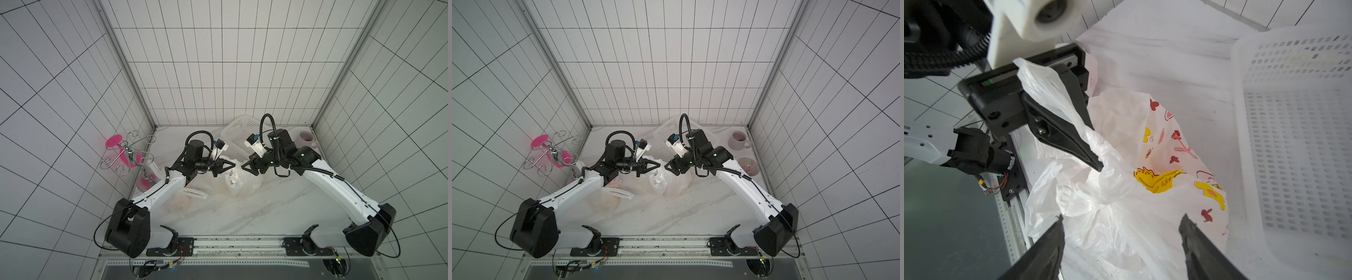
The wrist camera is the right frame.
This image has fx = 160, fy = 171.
(1) Which direction and how far sideways to align the fingertips with the basket @ (1292, 121) (inches)?
Solution: About 13.8 inches right, I think.
